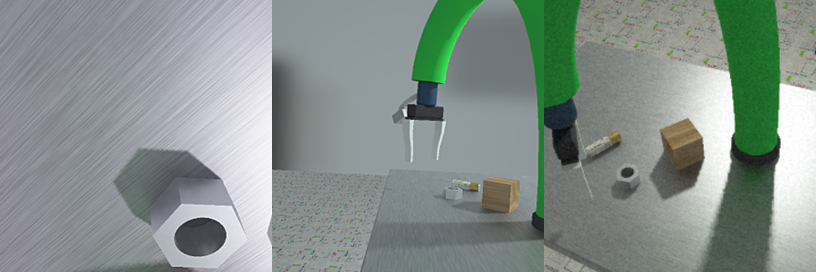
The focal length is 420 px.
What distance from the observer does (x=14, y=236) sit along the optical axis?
0.219m

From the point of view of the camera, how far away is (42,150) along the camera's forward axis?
0.193 m

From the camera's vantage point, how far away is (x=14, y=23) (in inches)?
6.45

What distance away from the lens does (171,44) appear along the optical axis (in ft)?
0.559

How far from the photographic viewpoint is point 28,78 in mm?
175

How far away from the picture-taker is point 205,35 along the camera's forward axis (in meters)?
0.169

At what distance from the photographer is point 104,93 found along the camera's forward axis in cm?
18.0

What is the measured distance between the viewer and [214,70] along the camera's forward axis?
0.177 metres

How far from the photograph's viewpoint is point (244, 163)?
0.200m
